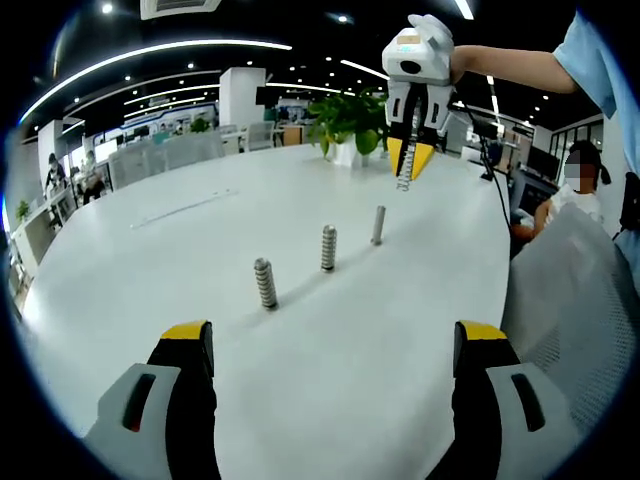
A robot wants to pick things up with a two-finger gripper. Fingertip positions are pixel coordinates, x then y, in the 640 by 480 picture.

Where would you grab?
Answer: [[249, 291], [283, 283]]

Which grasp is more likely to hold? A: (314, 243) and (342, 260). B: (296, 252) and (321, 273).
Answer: A

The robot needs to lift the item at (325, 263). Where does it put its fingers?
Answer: [[308, 246], [350, 255]]

